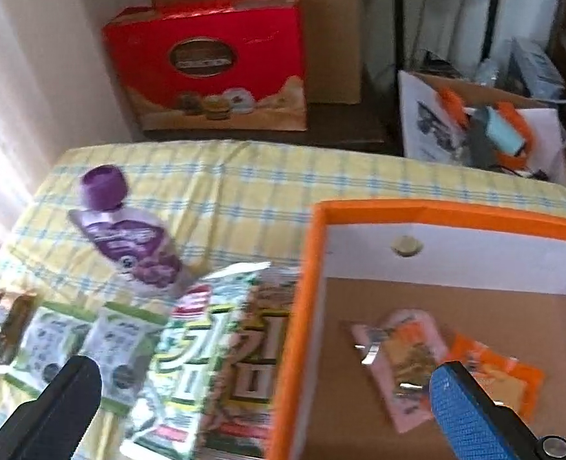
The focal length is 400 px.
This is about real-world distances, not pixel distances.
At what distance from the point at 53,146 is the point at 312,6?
18.04 inches

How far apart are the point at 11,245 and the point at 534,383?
496 millimetres

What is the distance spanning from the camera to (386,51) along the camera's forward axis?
0.928 m

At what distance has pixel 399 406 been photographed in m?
0.227

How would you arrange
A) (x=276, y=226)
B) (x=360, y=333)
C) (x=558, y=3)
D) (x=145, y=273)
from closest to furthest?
(x=360, y=333)
(x=145, y=273)
(x=276, y=226)
(x=558, y=3)

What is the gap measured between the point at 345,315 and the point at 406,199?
92 millimetres

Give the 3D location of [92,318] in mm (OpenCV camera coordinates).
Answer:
(-151, 70, 285)

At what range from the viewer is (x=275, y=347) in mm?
251

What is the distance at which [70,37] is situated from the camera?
0.435 m

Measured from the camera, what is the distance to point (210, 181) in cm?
37.5

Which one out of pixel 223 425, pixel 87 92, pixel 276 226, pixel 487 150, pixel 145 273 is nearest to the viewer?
pixel 223 425

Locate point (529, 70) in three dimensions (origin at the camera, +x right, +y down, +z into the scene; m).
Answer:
(0.573, -0.373, 0.739)

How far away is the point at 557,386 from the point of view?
0.224 m

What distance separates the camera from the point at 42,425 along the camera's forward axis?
0.215ft

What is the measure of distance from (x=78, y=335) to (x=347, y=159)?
287 mm

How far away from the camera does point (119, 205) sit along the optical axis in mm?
234

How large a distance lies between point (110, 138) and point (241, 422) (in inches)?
19.83

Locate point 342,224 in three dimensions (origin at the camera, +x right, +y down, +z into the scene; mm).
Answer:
(38, -4, 256)

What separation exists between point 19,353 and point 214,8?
0.540 metres

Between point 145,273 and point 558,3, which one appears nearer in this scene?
point 145,273

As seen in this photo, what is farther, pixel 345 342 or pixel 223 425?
pixel 345 342

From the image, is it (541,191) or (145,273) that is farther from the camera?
(541,191)

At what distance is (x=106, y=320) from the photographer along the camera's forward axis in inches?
10.92
